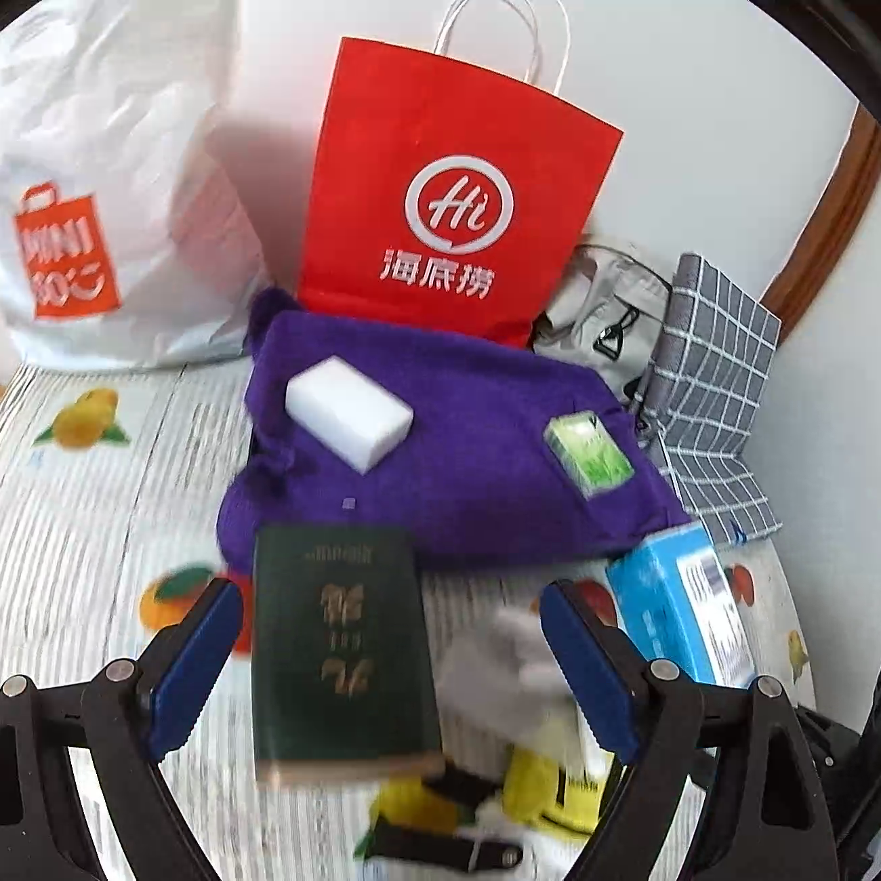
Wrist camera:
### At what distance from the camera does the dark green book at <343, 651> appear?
16.2cm from the camera.

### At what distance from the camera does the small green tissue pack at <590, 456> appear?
32.9cm from the camera.

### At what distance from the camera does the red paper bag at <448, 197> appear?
26.6cm from the camera.

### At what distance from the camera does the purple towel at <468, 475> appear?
31.3cm from the camera.

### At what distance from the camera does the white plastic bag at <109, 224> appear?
16.9cm from the camera.

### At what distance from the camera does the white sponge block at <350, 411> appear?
28.0cm from the camera.

